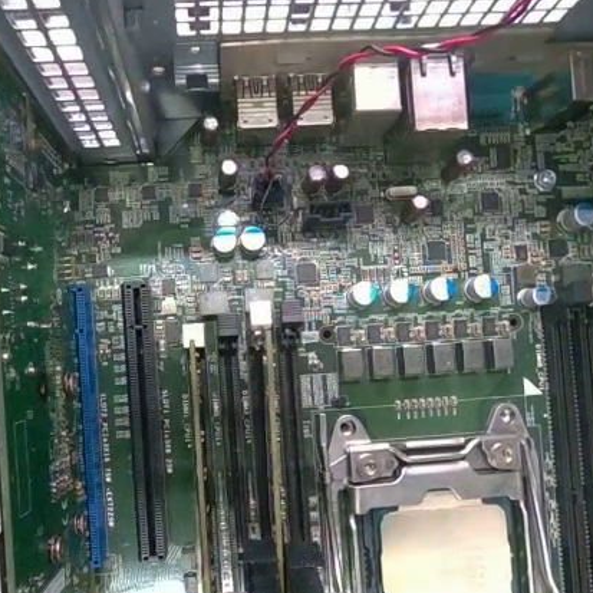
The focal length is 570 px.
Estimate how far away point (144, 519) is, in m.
0.186
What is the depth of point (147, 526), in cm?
18.7
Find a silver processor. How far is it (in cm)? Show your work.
Location: (450, 557)
Endpoints: (380, 560), (512, 553)
Span in pixels = sqrt((512 - 380)**2 + (560 - 553)**2) = 132 px
Real span ~ 4.4 cm
Depth = focal length * real span / span in pixels = 570 * 4.4 / 132 = 19.0 cm
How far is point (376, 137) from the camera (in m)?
0.189
